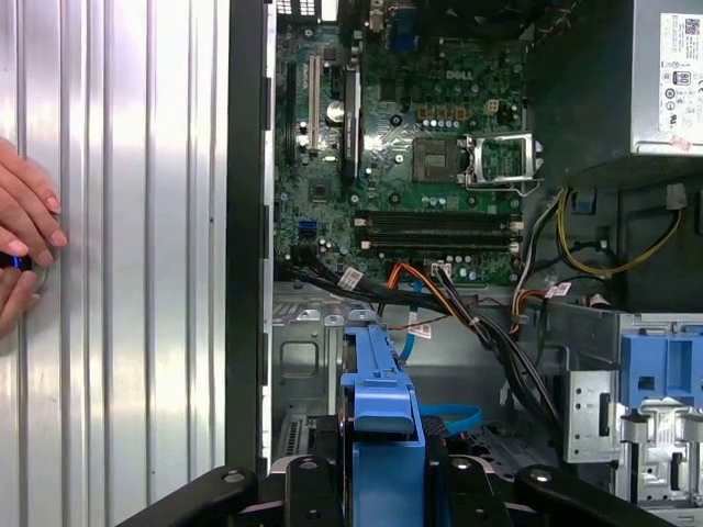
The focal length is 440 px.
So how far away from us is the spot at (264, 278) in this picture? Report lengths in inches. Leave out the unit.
10.2

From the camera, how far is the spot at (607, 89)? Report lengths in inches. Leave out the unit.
12.1

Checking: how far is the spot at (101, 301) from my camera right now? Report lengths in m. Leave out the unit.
0.418

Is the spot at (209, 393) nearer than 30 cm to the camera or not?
no

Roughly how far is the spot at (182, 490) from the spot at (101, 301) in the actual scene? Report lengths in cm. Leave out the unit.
37.7

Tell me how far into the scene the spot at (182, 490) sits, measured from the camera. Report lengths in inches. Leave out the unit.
3.9

